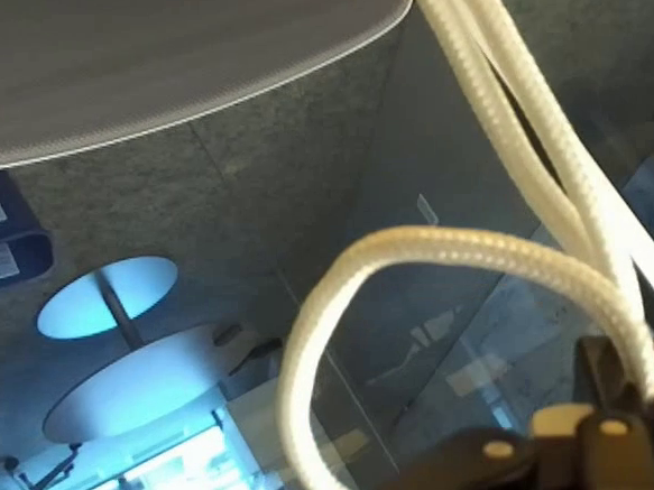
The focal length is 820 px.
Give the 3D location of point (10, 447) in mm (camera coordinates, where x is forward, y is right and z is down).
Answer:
(4306, -1506, 995)

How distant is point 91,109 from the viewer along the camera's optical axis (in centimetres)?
71.2

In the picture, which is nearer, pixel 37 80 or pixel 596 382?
pixel 596 382

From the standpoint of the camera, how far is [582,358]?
15.2 centimetres

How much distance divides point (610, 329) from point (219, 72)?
25.31 inches

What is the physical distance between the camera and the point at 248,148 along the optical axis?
324.6 centimetres

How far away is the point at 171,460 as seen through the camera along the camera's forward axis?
497.0 centimetres

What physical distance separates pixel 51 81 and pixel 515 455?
65.1 centimetres

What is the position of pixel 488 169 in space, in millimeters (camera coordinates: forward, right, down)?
(3086, 614, -287)

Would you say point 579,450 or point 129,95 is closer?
point 579,450

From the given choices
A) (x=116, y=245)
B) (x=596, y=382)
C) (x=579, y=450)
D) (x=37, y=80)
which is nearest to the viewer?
(x=579, y=450)

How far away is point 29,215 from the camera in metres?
2.48

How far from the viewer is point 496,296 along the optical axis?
377.4cm

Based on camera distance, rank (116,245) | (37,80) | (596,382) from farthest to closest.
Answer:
1. (116,245)
2. (37,80)
3. (596,382)

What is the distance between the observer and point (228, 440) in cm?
500.3

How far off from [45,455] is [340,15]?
13.962 ft

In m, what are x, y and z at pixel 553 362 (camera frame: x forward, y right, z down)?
(3.578, 1.016, 0.531)

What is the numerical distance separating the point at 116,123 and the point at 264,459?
444.0 cm

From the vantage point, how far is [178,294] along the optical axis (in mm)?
3850

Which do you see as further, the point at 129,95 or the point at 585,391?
the point at 129,95

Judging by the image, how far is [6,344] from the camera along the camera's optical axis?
3.50 m

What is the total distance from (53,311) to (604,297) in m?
3.53

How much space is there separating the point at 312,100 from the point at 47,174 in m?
0.95
